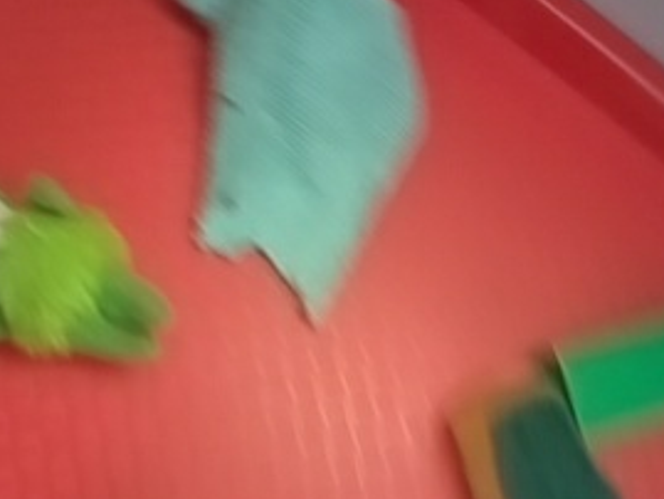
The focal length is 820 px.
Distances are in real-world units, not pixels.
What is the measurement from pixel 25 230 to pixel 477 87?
152 millimetres

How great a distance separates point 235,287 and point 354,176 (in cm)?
5.0

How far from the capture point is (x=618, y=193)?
0.28 meters

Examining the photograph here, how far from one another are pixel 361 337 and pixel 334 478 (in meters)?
0.04

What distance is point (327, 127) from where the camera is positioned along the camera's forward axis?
0.26m

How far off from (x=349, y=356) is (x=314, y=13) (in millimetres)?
106

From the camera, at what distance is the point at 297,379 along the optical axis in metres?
0.24

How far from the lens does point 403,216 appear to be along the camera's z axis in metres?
0.26

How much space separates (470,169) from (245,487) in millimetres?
124

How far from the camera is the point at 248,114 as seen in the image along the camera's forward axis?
9.84 inches

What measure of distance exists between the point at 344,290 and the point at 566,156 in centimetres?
9.1

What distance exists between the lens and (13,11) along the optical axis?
25.0 centimetres

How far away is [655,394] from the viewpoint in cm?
25.8

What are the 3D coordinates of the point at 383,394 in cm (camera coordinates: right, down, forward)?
(1.6, 4.3, 24.5)

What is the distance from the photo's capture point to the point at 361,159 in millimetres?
257

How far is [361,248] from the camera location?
0.25 m

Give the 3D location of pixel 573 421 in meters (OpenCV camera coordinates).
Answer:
(0.074, 0.052, 0.246)

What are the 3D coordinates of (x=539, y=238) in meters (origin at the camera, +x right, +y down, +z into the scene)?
(0.067, -0.004, 0.269)
